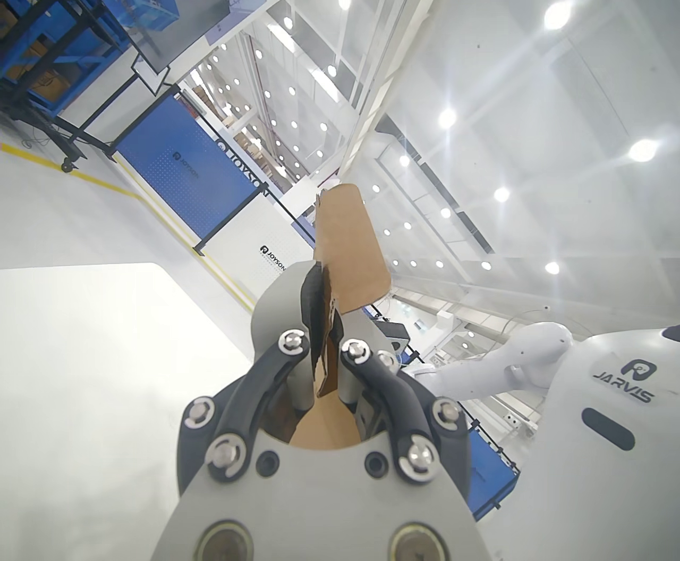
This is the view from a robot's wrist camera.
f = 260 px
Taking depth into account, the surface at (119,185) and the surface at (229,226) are 3.8 feet apart.
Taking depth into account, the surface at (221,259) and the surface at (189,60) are 7.4 feet apart.
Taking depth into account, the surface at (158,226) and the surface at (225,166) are 3.3 feet apart.
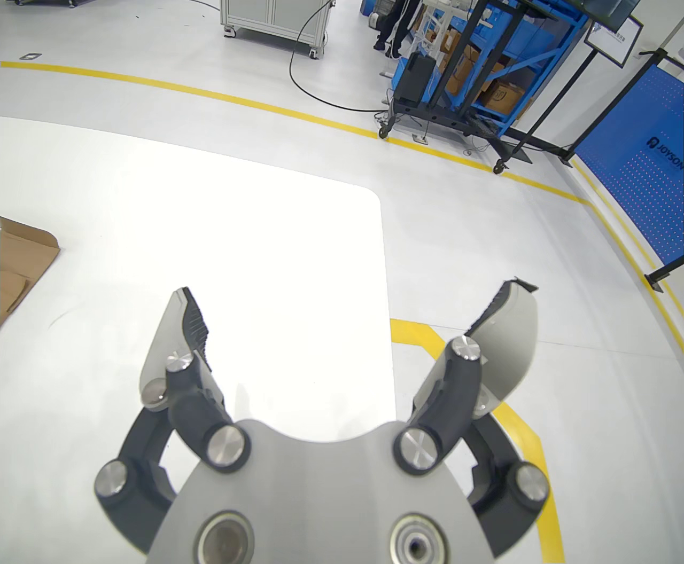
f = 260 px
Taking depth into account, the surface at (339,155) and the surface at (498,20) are 5.5 feet apart.
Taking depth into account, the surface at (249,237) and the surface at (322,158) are 4.6 feet apart.
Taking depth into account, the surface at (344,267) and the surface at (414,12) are 14.1 feet apart.
